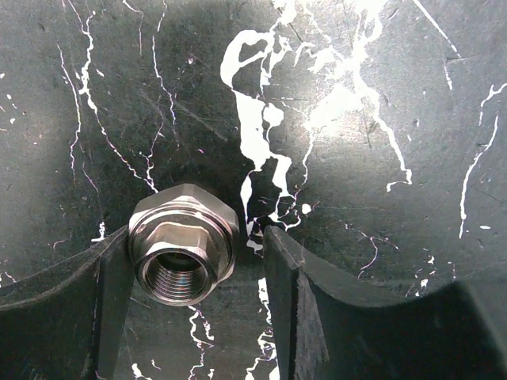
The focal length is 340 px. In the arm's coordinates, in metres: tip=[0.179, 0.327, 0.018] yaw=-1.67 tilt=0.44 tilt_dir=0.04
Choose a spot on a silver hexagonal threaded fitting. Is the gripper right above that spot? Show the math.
Silver hexagonal threaded fitting: pixel (182, 227)
Spot straight below the gripper: (198, 234)
Offset right in the picture ≈ -0.003 m
Offset up in the picture ≈ 0.017 m
Picture right, in the arm's axes = (cos(yaw), sin(yaw)) = (cos(-1.67), sin(-1.67)) = (-0.099, -0.995)
Picture up, in the arm's axes = (-sin(yaw), cos(yaw)) = (0.995, -0.099)
Move = offset right × picture right + offset up × picture up = -0.003 × (-0.099, -0.995) + 0.017 × (0.995, -0.099) = (0.017, 0.001) m
Target = tip + move = (0.179, 0.327) + (0.017, 0.001) = (0.196, 0.328) m
Distance to move = √(0.017² + 0.001²) = 0.017 m
Lined up (within 0.02 m)? 0.017 < 0.02, so yes
